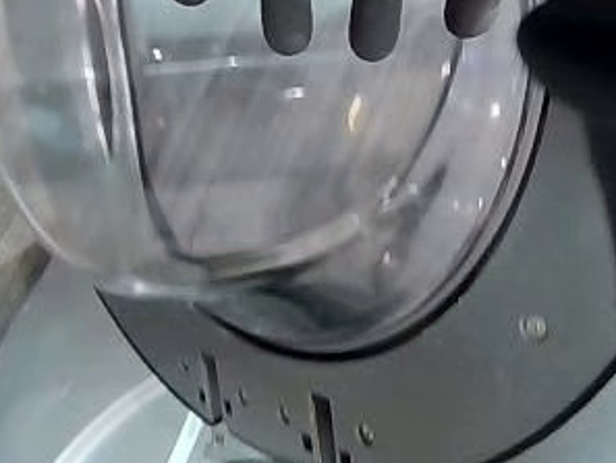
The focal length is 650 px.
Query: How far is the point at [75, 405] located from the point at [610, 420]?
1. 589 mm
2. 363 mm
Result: 2.
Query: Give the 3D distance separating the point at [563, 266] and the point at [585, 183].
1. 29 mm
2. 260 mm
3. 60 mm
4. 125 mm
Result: 1.
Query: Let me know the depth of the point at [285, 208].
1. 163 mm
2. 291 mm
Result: 2.
